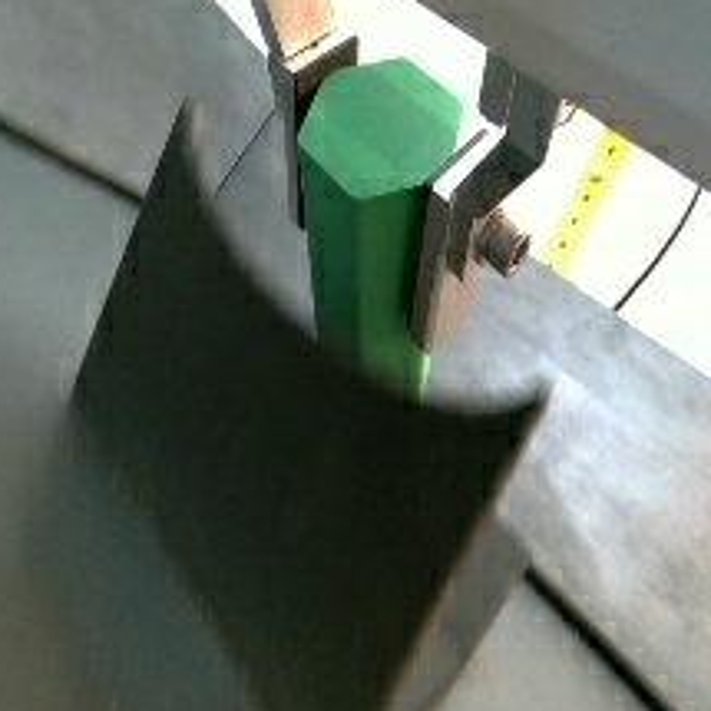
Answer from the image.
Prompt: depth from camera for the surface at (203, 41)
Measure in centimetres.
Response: 51.2

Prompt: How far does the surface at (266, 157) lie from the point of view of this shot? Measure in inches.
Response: 21.2

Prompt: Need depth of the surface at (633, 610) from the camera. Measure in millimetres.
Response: 286

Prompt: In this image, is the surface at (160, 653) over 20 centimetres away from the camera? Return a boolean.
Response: false

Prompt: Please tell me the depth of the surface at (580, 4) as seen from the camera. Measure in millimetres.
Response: 67

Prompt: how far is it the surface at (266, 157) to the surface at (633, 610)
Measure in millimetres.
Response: 438

